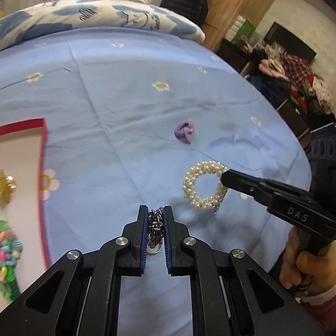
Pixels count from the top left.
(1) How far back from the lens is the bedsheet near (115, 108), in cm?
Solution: 27 centimeters
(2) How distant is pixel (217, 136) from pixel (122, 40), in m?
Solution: 0.56 meters
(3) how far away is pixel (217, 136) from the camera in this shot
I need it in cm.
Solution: 33 centimeters
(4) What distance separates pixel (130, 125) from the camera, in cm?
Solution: 26 centimeters
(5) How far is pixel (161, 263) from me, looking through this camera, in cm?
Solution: 16 centimeters
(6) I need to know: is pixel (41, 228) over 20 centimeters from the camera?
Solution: no
